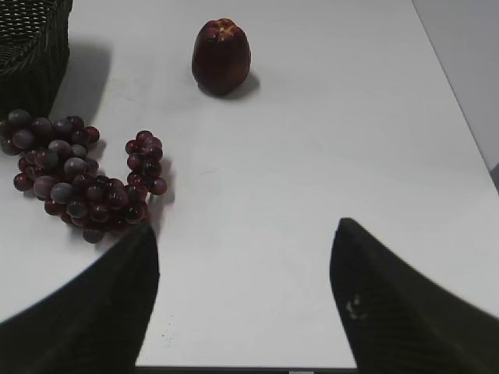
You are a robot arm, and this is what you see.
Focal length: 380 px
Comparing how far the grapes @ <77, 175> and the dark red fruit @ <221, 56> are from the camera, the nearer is the grapes.
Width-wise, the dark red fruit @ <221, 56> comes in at 2.9 inches.
